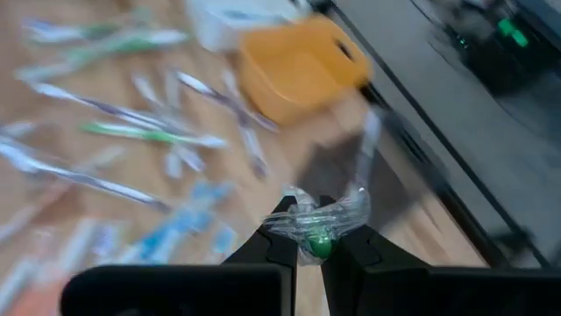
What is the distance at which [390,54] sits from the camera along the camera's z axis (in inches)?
89.12

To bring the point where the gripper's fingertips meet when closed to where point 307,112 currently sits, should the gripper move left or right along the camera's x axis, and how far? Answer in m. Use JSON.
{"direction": "right", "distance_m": 0.034}

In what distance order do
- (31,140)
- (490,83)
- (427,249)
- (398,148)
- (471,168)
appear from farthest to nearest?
(490,83) > (471,168) > (398,148) > (427,249) > (31,140)

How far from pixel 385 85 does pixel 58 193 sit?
81.96 inches

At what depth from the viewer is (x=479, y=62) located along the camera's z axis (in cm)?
250.0

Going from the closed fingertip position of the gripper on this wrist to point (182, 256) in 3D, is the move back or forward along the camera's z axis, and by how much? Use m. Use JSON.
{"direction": "forward", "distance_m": 0.220}

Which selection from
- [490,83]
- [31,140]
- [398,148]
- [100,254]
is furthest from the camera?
[490,83]

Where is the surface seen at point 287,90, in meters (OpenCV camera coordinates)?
(0.011, -0.120, 0.502)

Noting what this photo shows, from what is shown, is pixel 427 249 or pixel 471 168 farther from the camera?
pixel 471 168

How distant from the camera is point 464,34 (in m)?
2.692

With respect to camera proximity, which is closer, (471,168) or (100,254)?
(100,254)

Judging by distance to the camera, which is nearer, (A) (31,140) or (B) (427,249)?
(A) (31,140)

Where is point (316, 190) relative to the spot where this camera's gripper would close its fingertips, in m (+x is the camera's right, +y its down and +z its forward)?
(0.044, 0.029, 0.318)

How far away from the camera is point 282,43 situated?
495 millimetres

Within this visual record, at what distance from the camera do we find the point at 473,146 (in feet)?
6.637

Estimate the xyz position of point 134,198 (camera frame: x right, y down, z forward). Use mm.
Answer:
(-174, 47, 337)

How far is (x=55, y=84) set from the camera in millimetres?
377

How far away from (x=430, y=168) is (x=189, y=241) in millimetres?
366

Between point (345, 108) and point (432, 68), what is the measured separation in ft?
7.375

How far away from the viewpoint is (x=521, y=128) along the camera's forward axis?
7.635 feet

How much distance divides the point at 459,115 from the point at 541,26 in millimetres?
896

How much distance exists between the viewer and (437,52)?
8.232 feet

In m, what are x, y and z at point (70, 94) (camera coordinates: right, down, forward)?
(-0.279, -0.086, 0.374)

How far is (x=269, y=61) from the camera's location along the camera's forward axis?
0.509 meters

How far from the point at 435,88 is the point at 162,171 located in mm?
2382

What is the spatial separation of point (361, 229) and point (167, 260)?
11.29 inches

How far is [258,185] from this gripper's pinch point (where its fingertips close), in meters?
0.296
